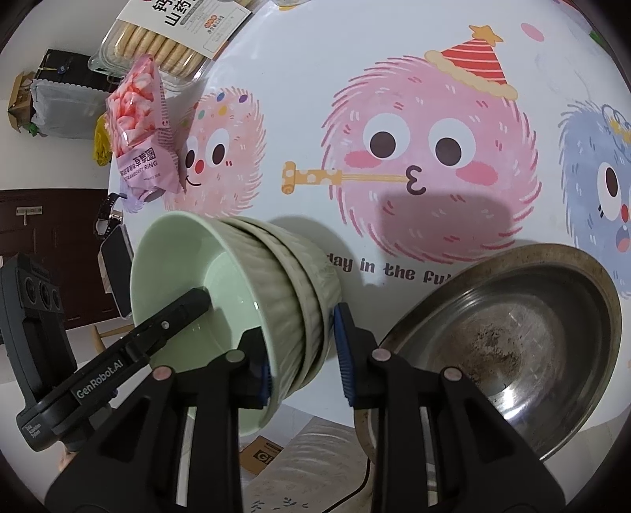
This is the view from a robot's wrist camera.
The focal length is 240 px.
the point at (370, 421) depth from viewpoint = 112 mm
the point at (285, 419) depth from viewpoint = 1063 mm
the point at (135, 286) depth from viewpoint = 123 mm
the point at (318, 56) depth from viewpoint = 162 mm
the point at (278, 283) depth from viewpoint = 96 mm
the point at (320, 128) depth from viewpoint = 169 mm
